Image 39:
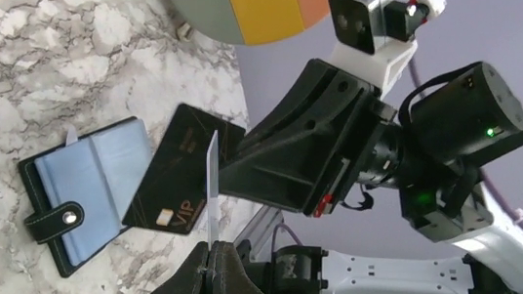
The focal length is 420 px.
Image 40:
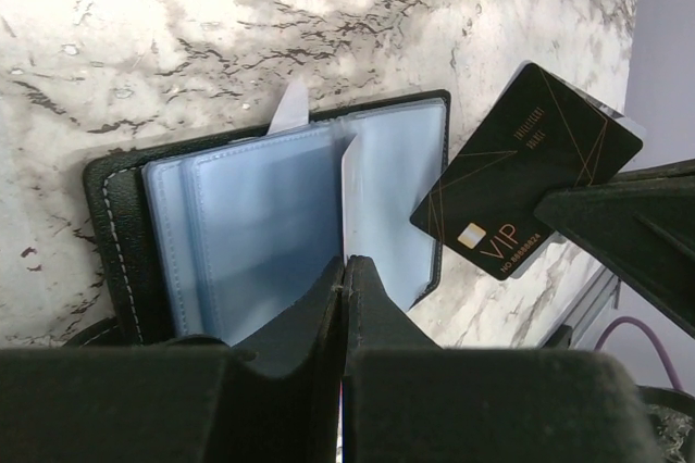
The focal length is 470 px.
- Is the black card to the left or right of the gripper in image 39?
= left
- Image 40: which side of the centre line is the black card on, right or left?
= right
